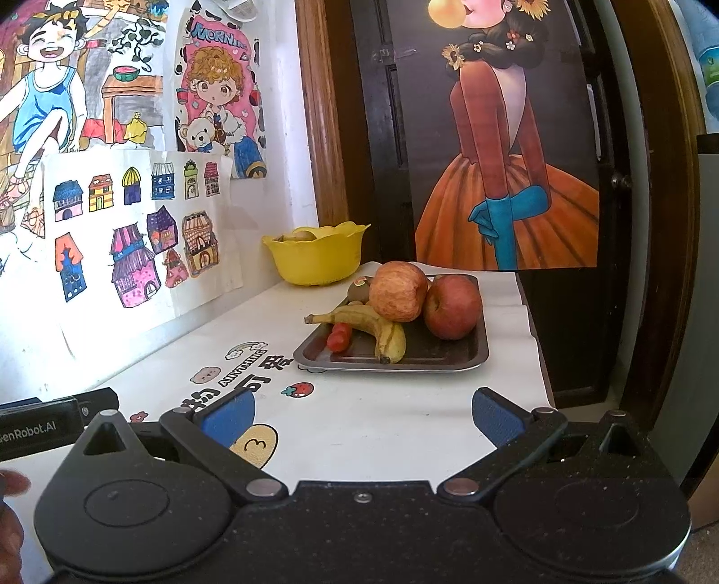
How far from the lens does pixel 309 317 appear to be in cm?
42.4

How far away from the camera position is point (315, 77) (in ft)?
2.103

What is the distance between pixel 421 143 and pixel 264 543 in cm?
97.3

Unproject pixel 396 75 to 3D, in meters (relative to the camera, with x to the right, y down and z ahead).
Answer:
(0.096, -0.674, 0.787)

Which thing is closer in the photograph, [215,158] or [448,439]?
[448,439]

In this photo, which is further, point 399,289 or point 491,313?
point 491,313

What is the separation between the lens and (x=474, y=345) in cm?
33.3

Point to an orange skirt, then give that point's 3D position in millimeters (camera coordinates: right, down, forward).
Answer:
(565, 217), at (609, -280, 850)

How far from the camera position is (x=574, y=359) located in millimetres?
1007

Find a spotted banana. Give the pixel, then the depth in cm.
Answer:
(377, 328), 37.6 cm

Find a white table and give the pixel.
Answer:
(405, 418)

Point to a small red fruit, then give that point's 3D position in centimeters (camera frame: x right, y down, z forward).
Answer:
(339, 336), at (-2.7, 3.0, 38.8)

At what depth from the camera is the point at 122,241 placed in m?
0.367

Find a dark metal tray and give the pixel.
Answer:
(449, 356)

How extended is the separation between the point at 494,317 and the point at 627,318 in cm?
87.4

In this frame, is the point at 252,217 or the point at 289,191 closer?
the point at 252,217

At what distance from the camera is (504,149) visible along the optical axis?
0.817 m

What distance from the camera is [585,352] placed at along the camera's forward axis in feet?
3.249

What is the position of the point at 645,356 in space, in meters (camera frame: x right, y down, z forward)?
(0.873, 0.139, 0.760)

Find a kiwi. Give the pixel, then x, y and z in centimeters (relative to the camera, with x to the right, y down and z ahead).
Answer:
[359,290], at (-0.5, -3.0, 48.5)

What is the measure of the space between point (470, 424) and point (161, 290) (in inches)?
17.33

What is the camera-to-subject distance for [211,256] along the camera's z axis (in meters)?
0.534

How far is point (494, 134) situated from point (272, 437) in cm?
93.2
